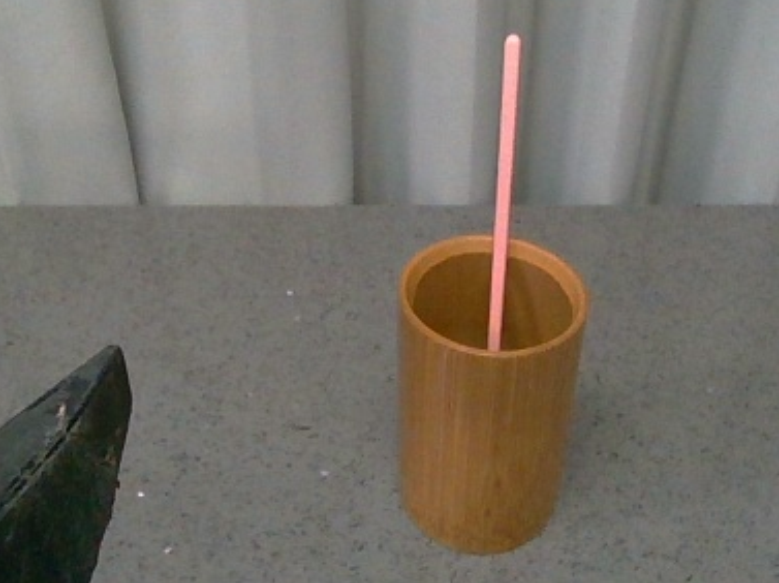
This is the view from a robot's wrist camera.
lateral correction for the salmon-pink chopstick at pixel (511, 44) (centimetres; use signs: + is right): 5
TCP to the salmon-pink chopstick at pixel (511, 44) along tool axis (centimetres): 28
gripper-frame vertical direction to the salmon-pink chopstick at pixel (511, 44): down
